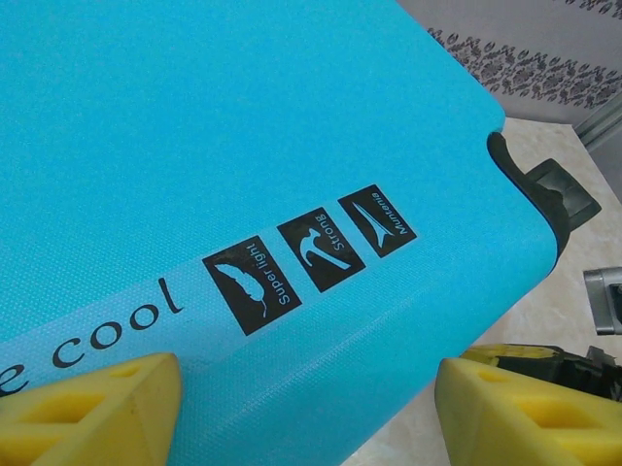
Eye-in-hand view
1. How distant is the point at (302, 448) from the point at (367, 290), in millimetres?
52
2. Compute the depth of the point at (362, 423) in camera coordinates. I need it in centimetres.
12.4
